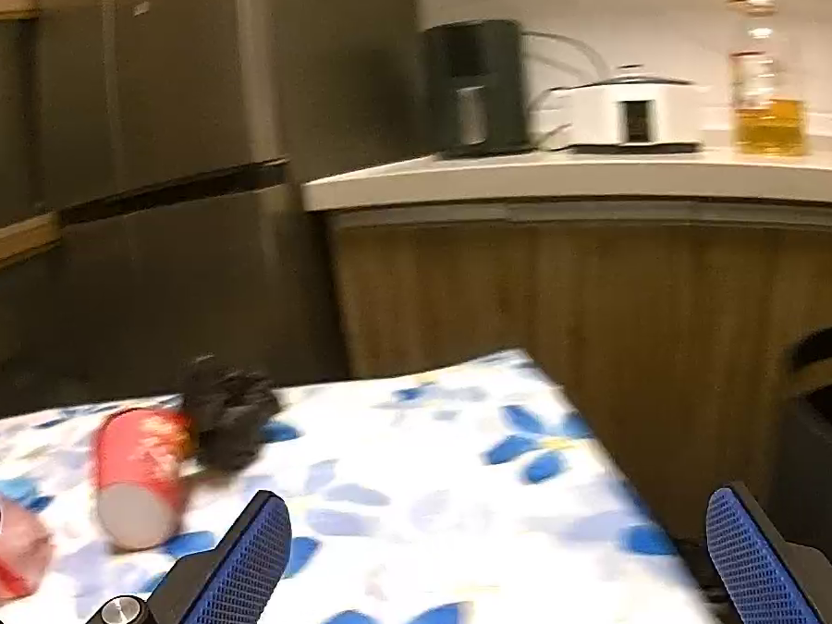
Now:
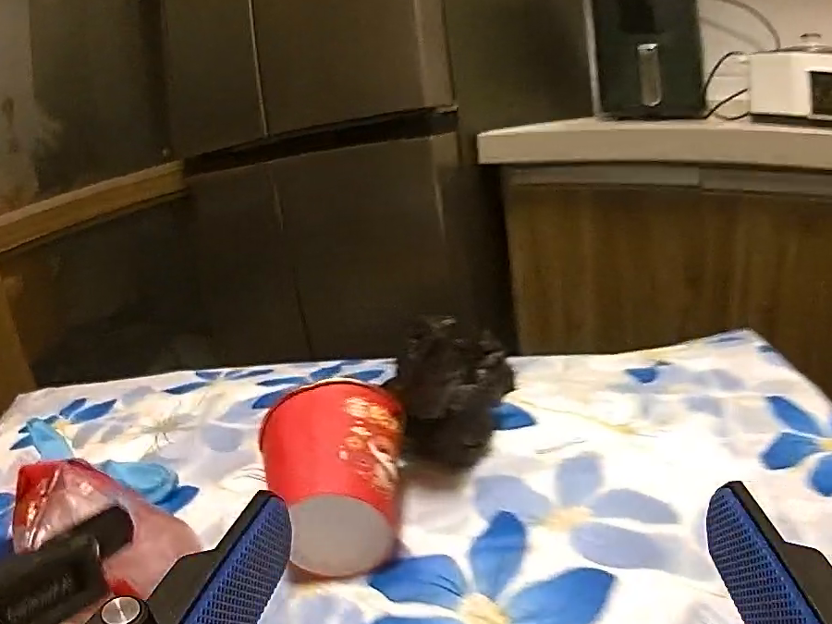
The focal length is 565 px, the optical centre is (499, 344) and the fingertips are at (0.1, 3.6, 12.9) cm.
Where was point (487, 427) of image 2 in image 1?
[258, 439]
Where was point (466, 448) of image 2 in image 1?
[237, 455]
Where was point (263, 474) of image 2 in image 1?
[92, 481]
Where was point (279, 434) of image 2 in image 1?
[101, 450]
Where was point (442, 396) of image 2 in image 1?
[204, 414]
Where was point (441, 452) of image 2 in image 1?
[217, 458]
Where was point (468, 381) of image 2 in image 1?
[235, 403]
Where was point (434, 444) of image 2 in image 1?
[211, 452]
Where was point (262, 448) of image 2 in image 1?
[93, 463]
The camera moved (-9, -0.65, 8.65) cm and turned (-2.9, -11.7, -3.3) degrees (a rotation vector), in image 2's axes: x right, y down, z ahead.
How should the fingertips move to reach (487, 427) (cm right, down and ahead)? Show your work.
Match in image 1: (258, 439)
Lens distortion: too large to triangulate
Depth: about 31.9 cm
Right of the camera = (x - centre x) * depth / focal length = (487 - 499) * 31.9 / 565 = -0.7 cm
Down from the camera = (y - centre y) * depth / focal length = (427 - 344) * 31.9 / 565 = 4.7 cm
Offset = (right, down, depth) - fingertips = (-0.7, 4.7, 31.9) - (0.1, 3.6, 12.9) = (-0.8, 1.1, 19.0) cm
Is that point where the fingertips would close? no
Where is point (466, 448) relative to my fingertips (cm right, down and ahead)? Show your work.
Match in image 1: (237, 455)
Lens distortion: too large to triangulate
Depth: about 29.8 cm
Right of the camera = (x - centre x) * depth / focal length = (466 - 499) * 29.8 / 565 = -1.7 cm
Down from the camera = (y - centre y) * depth / focal length = (448 - 344) * 29.8 / 565 = 5.5 cm
Offset = (right, down, depth) - fingertips = (-1.7, 5.5, 29.8) - (0.1, 3.6, 12.9) = (-1.8, 1.9, 16.9) cm
Is that point where the fingertips would close? no
